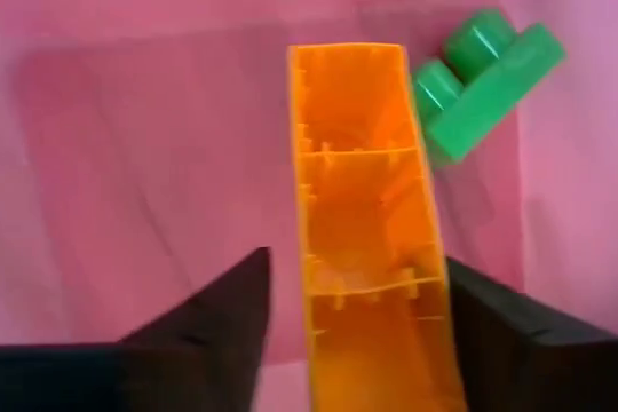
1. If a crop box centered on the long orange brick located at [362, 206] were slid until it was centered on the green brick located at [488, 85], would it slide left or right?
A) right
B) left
A)
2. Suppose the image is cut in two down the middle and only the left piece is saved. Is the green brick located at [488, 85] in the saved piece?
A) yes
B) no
B)
